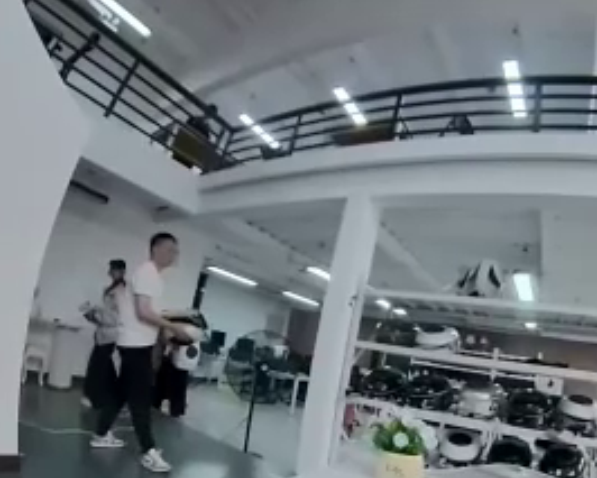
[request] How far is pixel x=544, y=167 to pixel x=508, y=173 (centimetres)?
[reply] About 26.4 centimetres.
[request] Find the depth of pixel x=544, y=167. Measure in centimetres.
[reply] About 196.3 centimetres.
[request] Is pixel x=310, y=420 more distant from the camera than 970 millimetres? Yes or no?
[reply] Yes.
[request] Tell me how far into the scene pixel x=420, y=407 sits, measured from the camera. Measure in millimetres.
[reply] About 2012 millimetres.
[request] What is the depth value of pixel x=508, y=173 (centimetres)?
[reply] About 212.1 centimetres.
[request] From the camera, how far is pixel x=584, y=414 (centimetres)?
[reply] About 136.0 centimetres.
